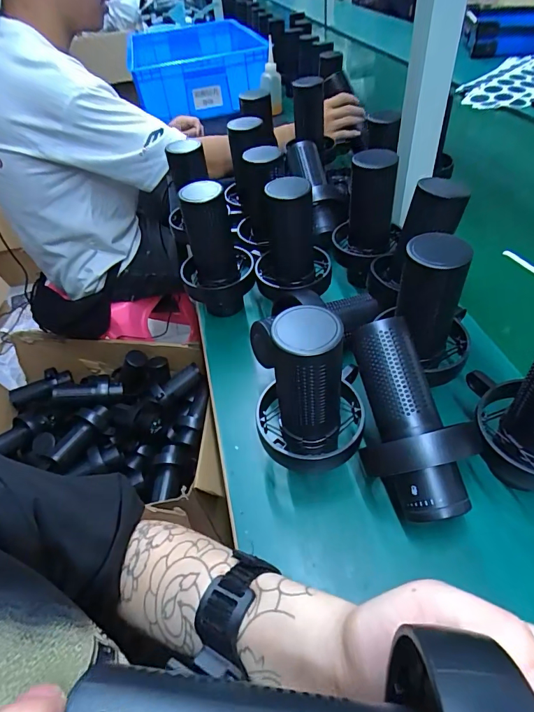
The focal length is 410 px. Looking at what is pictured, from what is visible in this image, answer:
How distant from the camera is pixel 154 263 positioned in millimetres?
1014

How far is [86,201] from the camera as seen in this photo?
2.876 ft

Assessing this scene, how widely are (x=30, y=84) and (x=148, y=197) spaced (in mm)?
443

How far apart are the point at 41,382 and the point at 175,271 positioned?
0.522 metres

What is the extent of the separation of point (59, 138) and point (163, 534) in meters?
0.745

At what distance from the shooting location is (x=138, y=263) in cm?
103.0

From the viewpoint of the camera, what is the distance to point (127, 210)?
39.42 inches

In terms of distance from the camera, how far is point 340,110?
2.717ft

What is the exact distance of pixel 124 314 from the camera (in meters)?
1.116

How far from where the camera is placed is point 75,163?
0.773 meters

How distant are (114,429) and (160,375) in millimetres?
192

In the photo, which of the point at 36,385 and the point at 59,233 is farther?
the point at 36,385

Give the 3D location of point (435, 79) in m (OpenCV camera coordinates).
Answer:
(0.195, -0.320, 0.472)

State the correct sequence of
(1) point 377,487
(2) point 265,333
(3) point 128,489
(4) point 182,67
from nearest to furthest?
(3) point 128,489
(1) point 377,487
(2) point 265,333
(4) point 182,67

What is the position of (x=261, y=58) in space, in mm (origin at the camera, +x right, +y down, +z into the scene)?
(-16, -884, 1211)

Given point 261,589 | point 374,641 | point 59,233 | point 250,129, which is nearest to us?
point 374,641

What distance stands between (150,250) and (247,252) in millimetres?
533

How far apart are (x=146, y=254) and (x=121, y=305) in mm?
160

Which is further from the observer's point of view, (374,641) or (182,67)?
(182,67)

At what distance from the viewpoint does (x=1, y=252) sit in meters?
1.761

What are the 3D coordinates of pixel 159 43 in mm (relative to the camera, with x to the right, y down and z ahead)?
(-446, -1299, 1692)

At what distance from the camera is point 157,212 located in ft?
3.853

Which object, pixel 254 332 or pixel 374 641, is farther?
pixel 254 332
